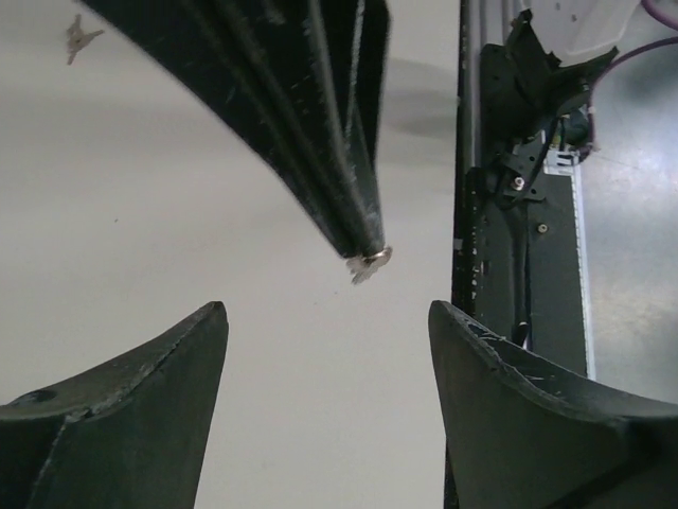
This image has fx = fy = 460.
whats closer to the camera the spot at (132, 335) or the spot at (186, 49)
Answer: The spot at (186, 49)
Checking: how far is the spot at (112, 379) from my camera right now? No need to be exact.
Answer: Approximately 83 millimetres
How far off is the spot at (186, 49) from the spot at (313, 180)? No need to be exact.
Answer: Approximately 45 millimetres
